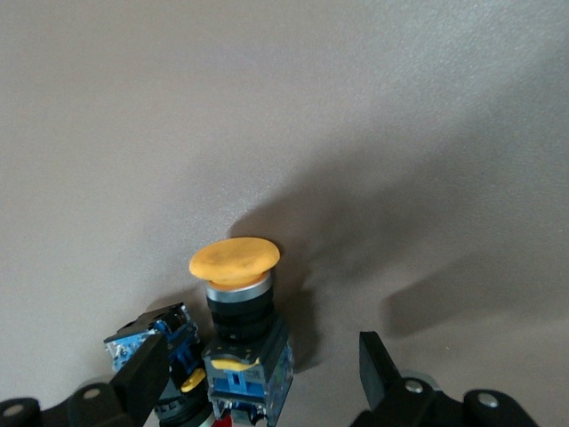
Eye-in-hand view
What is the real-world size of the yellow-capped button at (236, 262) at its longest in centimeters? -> Roughly 3.6cm.
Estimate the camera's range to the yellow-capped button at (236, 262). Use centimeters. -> Roughly 13.9cm.
